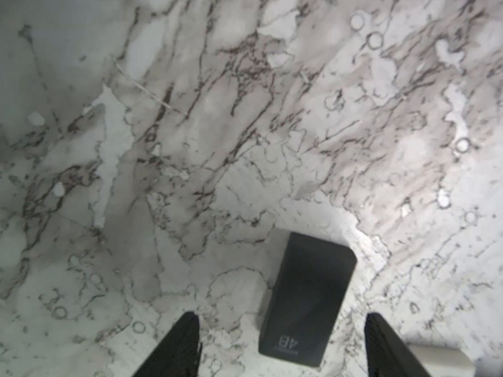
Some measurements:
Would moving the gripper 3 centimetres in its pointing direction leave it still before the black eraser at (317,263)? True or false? false
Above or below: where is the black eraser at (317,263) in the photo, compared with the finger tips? above
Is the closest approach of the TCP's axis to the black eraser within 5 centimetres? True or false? true
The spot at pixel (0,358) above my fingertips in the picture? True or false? false
